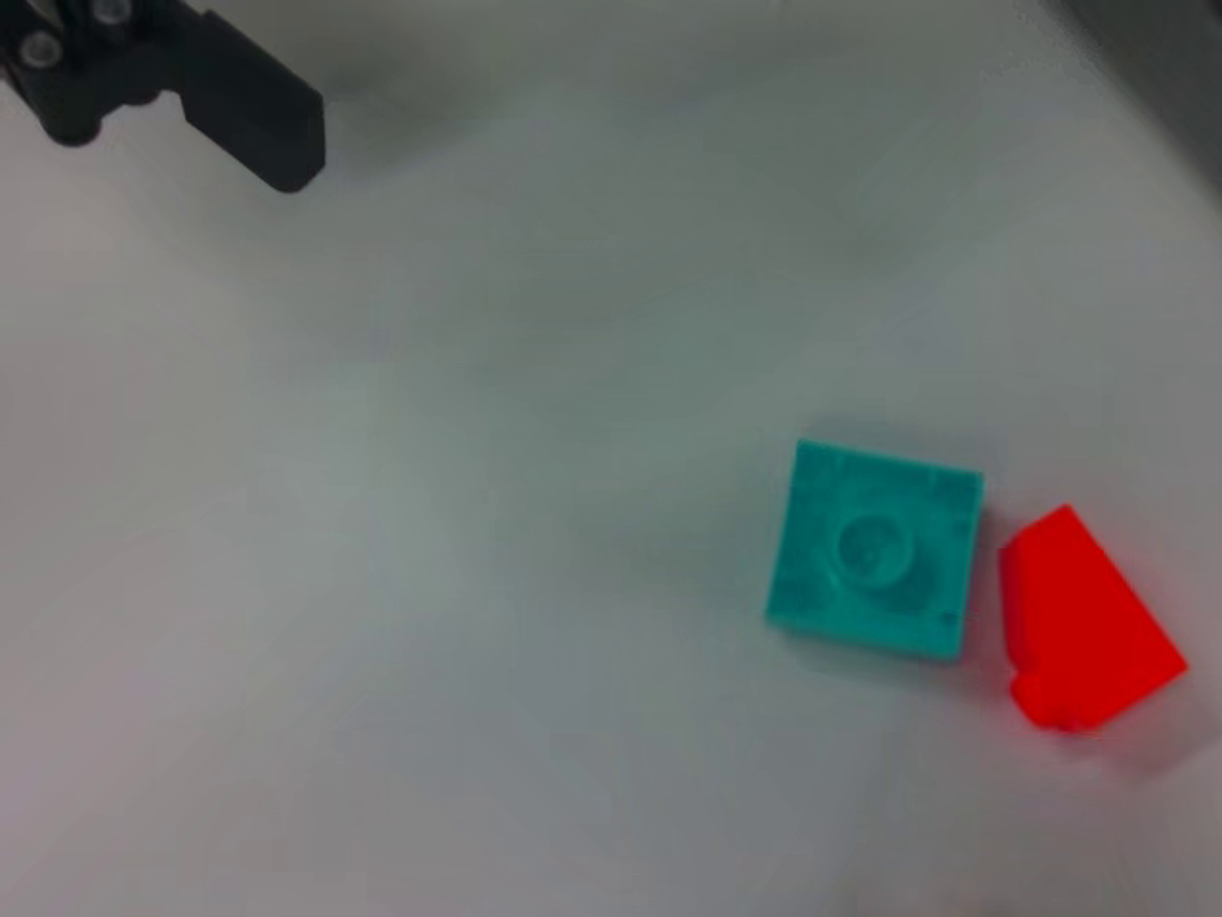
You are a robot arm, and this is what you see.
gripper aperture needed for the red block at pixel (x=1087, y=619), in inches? Approximately 0.9 inches
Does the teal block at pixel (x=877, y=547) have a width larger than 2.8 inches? No
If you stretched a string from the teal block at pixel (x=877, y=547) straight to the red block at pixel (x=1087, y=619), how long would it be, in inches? Approximately 1.4 inches
